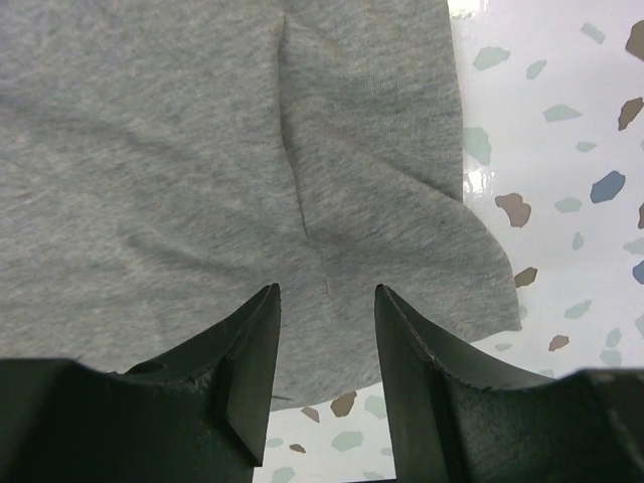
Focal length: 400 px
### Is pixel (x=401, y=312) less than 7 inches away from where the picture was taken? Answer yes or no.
Yes.

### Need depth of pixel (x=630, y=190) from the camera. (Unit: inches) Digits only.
6.9

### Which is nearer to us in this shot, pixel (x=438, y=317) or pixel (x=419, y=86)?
pixel (x=419, y=86)

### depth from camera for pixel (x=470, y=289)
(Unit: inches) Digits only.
7.5

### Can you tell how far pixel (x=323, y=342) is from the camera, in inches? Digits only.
8.1

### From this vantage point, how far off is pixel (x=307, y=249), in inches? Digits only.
7.3

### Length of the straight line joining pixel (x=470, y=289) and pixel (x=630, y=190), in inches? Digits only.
3.2

